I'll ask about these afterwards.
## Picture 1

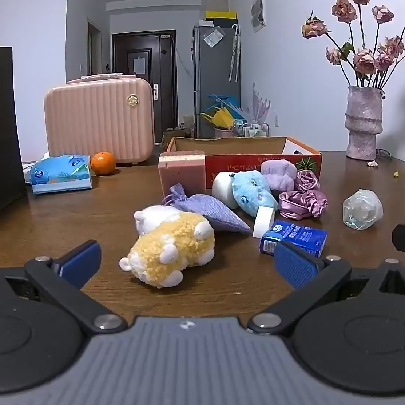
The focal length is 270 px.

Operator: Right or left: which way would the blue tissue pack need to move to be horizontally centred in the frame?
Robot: left
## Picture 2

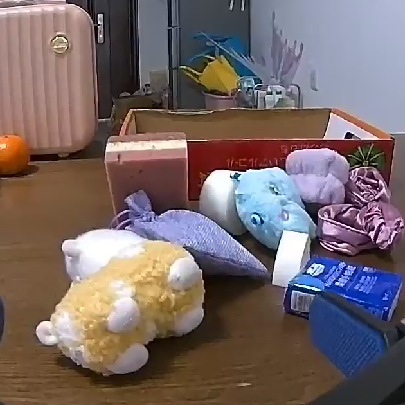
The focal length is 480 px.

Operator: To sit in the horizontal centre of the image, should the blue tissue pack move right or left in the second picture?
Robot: left
